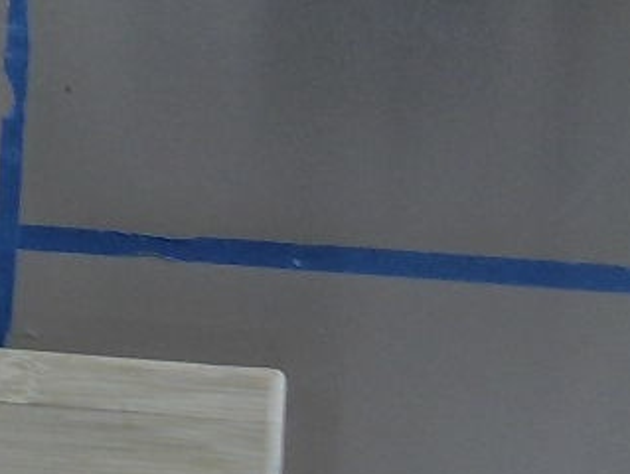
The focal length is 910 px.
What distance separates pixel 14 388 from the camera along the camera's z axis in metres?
0.325

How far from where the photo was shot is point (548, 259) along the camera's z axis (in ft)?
1.121

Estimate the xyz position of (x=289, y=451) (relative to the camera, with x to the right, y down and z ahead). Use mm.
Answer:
(-9, 80, 337)

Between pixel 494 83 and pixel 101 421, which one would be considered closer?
pixel 101 421

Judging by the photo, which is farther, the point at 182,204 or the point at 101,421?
the point at 182,204

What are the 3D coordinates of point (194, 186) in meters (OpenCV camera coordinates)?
(-0.046, -0.019, 0.345)

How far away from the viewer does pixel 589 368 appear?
33.9 cm

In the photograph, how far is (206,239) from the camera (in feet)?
1.127

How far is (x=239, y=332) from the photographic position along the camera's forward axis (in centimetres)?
34.1

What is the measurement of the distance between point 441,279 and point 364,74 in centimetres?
8.1

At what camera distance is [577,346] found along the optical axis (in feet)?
1.113

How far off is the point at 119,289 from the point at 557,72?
0.179m

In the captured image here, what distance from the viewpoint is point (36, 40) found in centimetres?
35.0

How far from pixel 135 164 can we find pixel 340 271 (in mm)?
88

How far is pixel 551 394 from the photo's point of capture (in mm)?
338

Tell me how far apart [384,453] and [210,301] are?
0.282ft

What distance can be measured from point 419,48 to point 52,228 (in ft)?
0.501

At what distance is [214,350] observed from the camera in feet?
1.116

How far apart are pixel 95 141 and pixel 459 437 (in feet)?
0.577

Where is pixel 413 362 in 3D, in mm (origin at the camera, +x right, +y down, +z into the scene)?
(36, 46, 339)
